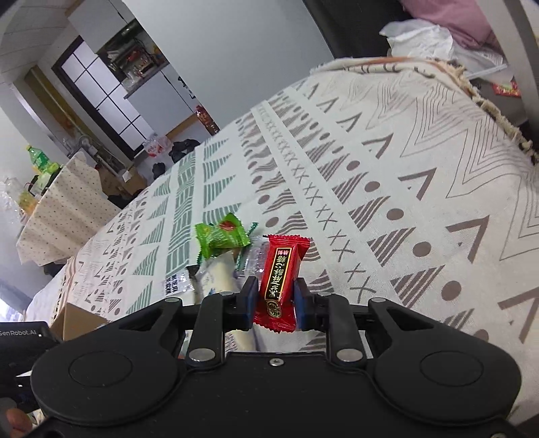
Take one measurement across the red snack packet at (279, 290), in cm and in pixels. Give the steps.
Actual size: about 5.3 cm
Edges: (273, 330), (289, 235)
Apparent size = sqrt((289 - 273)^2 + (330 - 235)^2) = 96 px
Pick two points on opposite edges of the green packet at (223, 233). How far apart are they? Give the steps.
Actual size: about 5.2 cm
Edges: (199, 241), (242, 227)
Apparent size = sqrt((242 - 199)^2 + (241 - 227)^2) = 45 px
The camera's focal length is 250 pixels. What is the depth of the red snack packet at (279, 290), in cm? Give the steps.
Distance from the camera = focal length * actual size / apparent size = 250 * 5.3 / 96 = 13.8 cm
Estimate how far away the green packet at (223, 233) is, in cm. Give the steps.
Distance from the camera = focal length * actual size / apparent size = 250 * 5.2 / 45 = 28.9 cm
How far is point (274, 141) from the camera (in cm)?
41.4
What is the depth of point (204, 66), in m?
1.23
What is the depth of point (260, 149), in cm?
41.8
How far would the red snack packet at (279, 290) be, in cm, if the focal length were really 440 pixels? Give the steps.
Distance from the camera = focal length * actual size / apparent size = 440 * 5.3 / 96 = 24.3 cm
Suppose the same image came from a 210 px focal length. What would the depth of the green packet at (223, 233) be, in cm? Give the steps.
Distance from the camera = focal length * actual size / apparent size = 210 * 5.2 / 45 = 24.3 cm
